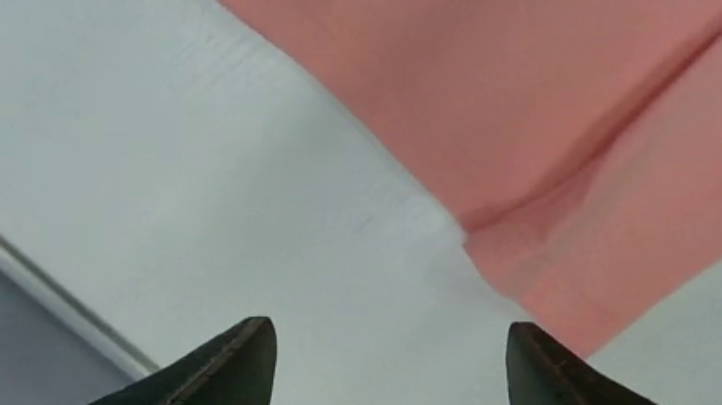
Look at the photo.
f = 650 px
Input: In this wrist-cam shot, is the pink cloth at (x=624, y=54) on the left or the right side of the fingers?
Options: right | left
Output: right
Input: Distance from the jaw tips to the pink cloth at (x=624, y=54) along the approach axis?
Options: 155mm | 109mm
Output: 155mm
